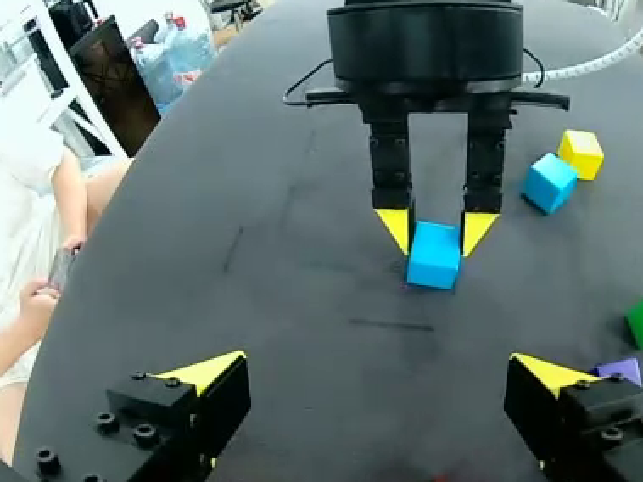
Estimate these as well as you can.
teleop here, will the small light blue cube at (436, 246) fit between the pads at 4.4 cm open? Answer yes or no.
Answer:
Yes
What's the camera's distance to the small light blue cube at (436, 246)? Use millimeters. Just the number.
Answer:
216
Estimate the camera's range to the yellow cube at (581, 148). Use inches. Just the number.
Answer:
10.1
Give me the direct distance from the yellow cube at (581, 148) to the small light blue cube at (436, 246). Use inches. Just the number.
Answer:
6.3
